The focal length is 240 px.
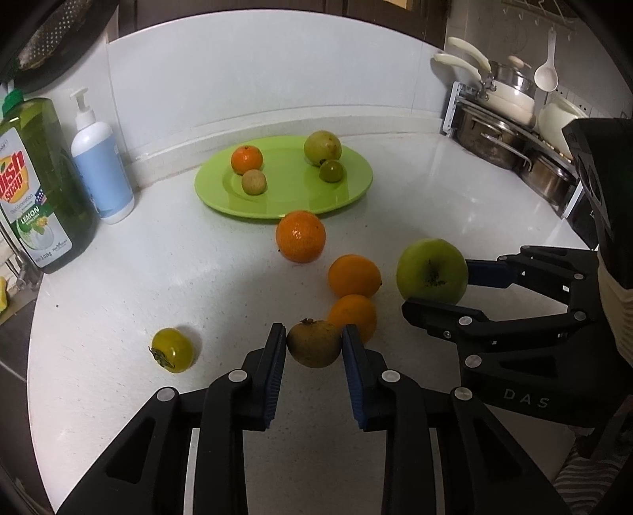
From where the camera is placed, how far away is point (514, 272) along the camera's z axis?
0.387ft

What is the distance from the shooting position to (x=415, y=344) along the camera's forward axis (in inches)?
6.19

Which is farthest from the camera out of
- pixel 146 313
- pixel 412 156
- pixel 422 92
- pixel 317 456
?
pixel 422 92

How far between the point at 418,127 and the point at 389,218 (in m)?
0.415

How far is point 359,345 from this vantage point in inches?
3.92

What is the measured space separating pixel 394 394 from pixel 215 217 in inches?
9.31

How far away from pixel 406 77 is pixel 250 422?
60.7 cm

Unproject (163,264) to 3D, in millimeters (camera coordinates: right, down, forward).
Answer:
(-140, -4, 197)

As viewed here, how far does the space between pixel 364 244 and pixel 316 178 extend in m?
0.120

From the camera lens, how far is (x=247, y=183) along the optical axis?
24.7cm

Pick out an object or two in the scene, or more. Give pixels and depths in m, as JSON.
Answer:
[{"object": "glossy white tabletop", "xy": [455, 190], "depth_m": 0.313}, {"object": "pebbly-skinned mandarin", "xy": [301, 236], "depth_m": 0.179}, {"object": "shiny lime-green plate", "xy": [277, 202], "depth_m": 0.247}, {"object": "small brownish-green fruit", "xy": [313, 343], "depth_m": 0.114}, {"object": "little yellow-green tomato-like fruit", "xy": [173, 349], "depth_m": 0.123}]

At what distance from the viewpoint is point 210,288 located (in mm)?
182

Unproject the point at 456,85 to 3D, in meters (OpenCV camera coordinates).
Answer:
(0.360, -0.460, 0.402)

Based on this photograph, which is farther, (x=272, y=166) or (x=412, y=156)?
(x=412, y=156)

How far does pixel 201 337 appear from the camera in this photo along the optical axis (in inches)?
6.08

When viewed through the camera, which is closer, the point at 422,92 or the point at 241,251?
the point at 241,251

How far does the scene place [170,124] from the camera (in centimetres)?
26.8

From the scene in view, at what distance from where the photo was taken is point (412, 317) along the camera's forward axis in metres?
0.137
